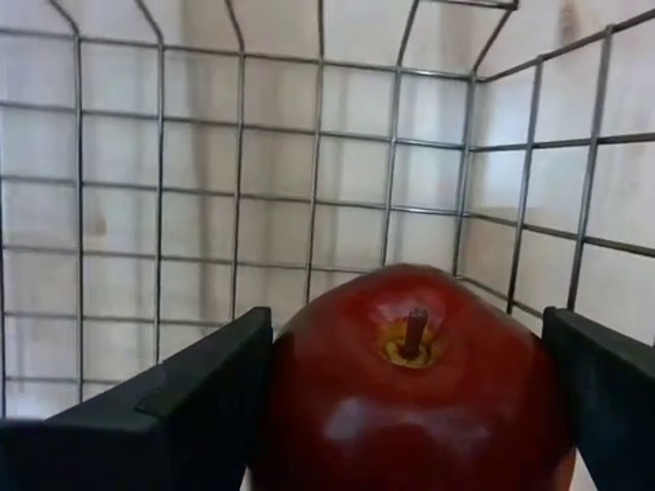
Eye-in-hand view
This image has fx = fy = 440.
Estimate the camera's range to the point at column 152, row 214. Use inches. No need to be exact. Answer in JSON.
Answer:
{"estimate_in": 7}
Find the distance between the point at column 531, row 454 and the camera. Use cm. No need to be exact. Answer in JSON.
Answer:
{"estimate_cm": 8}
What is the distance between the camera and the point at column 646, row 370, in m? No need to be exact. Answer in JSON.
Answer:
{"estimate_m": 0.07}
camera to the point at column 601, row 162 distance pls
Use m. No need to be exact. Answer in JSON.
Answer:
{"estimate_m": 0.16}
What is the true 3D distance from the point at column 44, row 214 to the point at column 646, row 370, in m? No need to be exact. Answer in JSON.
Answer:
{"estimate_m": 0.20}
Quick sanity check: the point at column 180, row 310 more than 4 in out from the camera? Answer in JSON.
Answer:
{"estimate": true}
